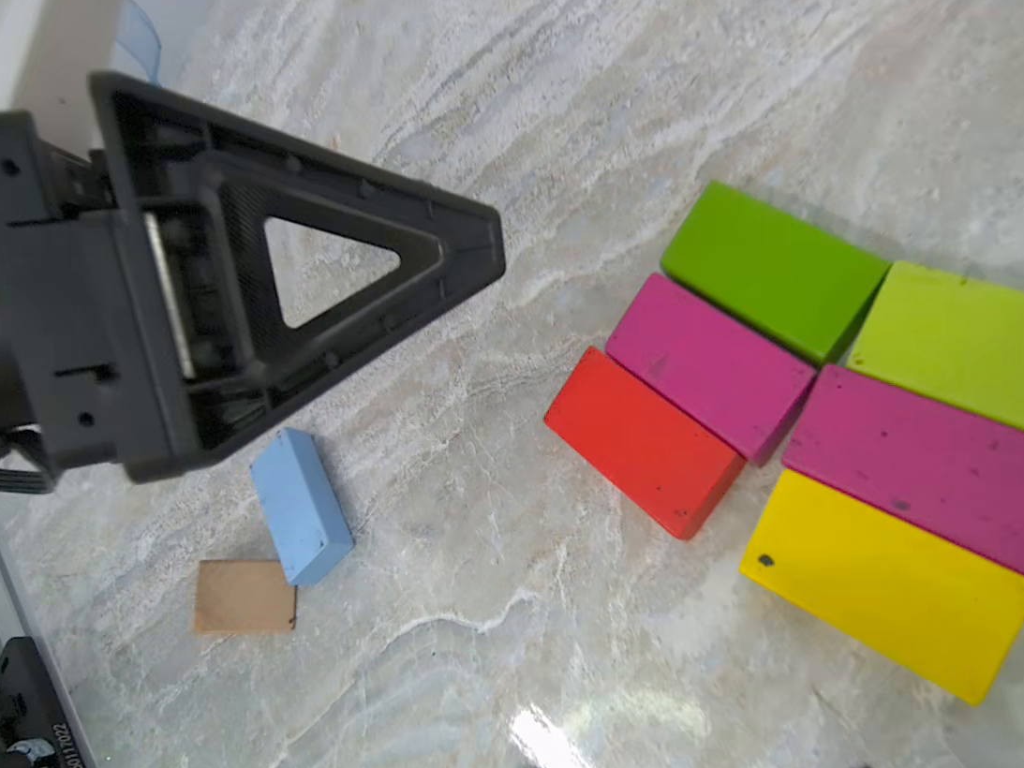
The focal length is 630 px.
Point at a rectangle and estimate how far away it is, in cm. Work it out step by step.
Position in the image: (896, 585)
Endpoints: (856, 638), (914, 526)
Size in pixels = √((914 - 856)² + (638 - 526)²) = 126 px
True size ≈ 3.0 cm
Depth = focal length × true size / size in pixels = 630 × 3.0 / 126 = 15.0 cm
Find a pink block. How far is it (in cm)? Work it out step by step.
Position in the image: (690, 351)
Endpoints: (623, 317), (790, 419)
Size in pixels = √((790 - 623)² + (419 - 317)²) = 196 px
True size ≈ 6.0 cm
Depth = focal length × true size / size in pixels = 630 × 6.0 / 196 = 19.3 cm
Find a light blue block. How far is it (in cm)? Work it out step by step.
Position in the image: (303, 511)
Endpoints: (267, 519), (334, 492)
Size in pixels = √((334 - 267)² + (519 - 492)²) = 72 px
True size ≈ 3.2 cm
Depth = focal length × true size / size in pixels = 630 × 3.2 / 72 = 28.0 cm
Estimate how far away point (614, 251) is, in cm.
22.8
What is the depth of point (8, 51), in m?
0.129
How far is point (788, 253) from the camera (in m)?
0.181
